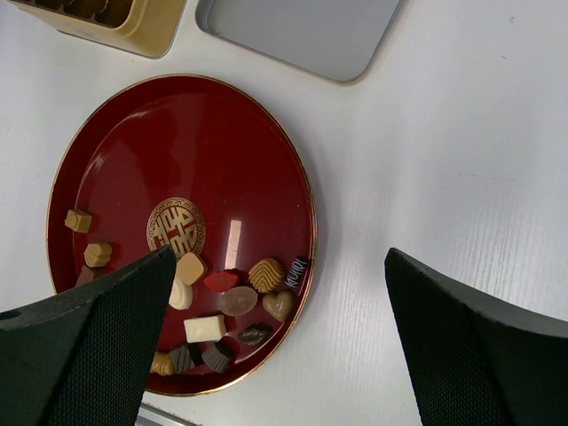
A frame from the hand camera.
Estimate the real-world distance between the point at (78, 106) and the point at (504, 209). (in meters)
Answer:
0.447 m
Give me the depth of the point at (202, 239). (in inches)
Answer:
13.3 in
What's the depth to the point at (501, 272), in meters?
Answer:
0.260 m
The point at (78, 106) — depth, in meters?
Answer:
0.401 m
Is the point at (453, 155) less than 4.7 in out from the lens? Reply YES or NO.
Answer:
NO
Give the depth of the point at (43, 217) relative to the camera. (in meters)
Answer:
0.413 m
